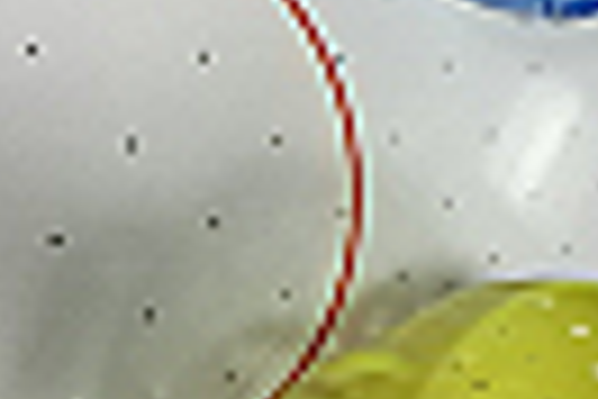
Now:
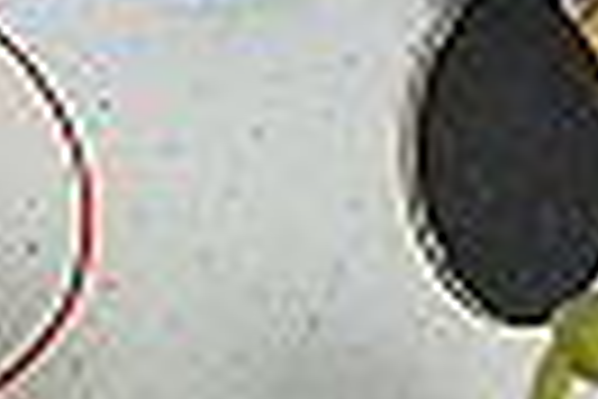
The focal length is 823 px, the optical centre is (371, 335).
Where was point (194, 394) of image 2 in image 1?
out of view
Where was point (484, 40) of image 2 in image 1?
out of view
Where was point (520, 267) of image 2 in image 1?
out of view
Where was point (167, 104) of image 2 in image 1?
[457, 147]
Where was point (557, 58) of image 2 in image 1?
out of view
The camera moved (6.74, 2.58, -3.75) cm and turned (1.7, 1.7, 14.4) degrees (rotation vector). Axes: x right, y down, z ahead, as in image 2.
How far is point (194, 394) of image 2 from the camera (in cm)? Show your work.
Match in image 1: out of view, so can't triangulate
Depth by eye ≈ 25.8 cm
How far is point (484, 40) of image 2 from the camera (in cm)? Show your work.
Match in image 1: out of view, so can't triangulate
Depth by eye ≈ 34.2 cm
